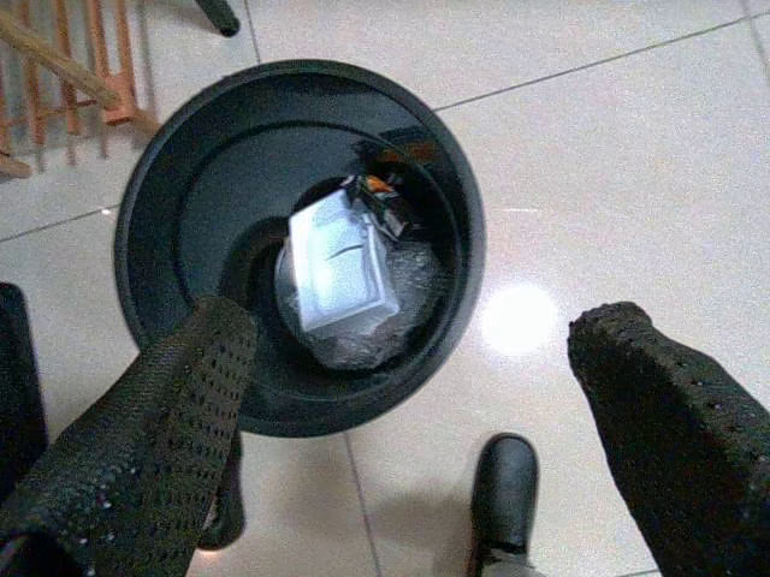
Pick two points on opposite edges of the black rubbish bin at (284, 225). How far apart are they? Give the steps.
Real size ≈ 24.4 cm
Edges: (162, 127), (446, 357)
Apparent size = √((446 - 162)² + (357 - 127)²) = 365 px
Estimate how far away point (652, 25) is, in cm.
53.5
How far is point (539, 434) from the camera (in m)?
0.517
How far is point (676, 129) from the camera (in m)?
0.527
